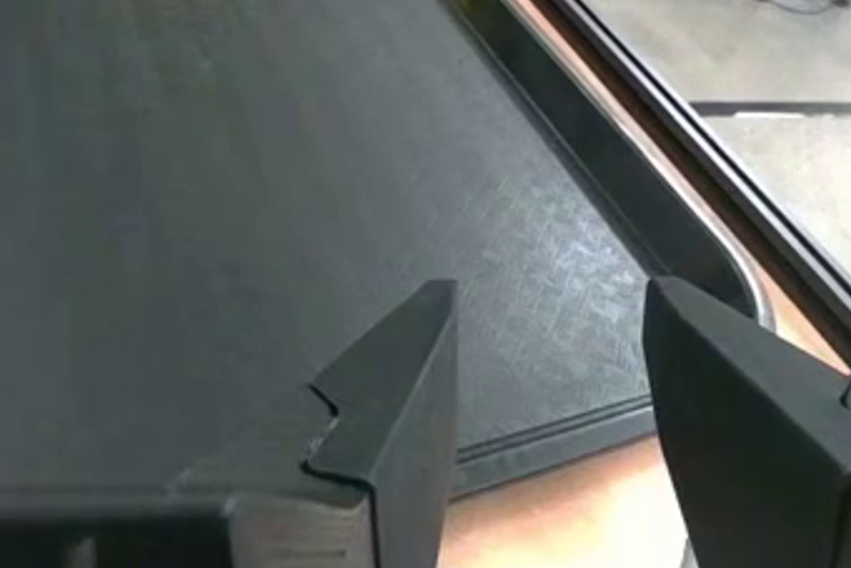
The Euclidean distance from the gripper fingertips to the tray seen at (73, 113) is 265 mm.
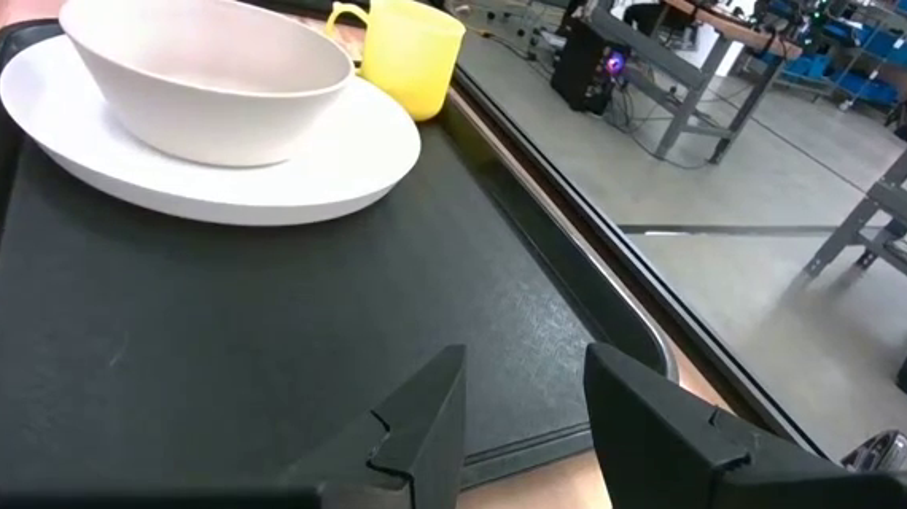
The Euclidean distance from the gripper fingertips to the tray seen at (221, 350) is 191 mm.
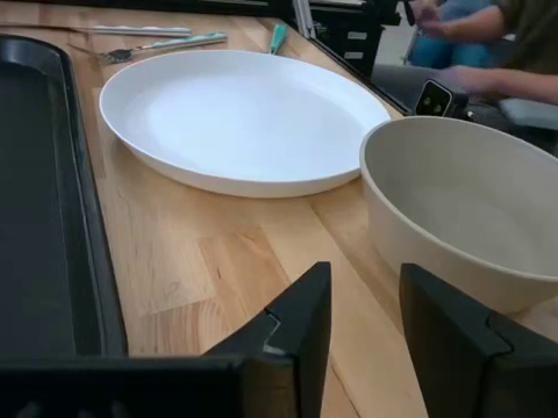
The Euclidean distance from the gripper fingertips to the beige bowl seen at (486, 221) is 231 mm.
